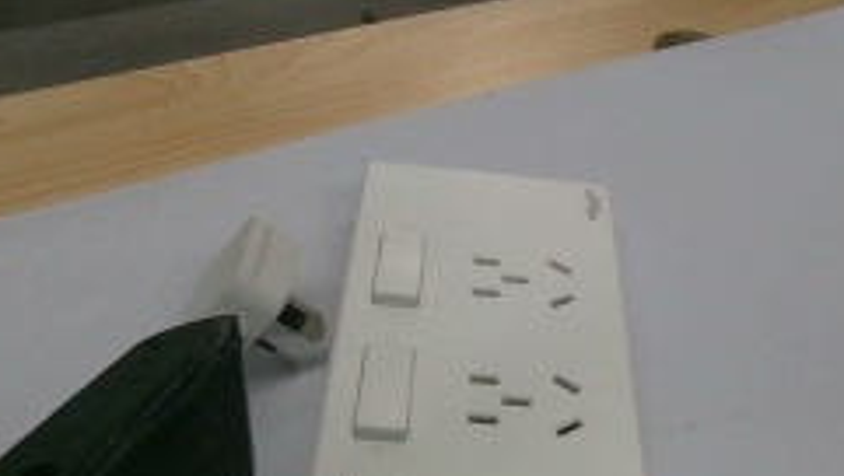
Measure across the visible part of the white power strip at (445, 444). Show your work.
Actual size ≈ 8.4 cm
Edges: (320, 444), (639, 444)
Apparent size = 639 − 320 = 319 px
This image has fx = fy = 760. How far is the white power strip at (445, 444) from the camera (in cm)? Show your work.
Distance from the camera = focal length × actual size / apparent size = 760 × 8.4 / 319 = 20.0 cm
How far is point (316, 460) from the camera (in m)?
0.19
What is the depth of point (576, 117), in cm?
33.3
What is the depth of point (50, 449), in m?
0.06
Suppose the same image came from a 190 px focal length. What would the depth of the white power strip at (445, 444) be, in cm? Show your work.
Distance from the camera = focal length × actual size / apparent size = 190 × 8.4 / 319 = 5.0 cm
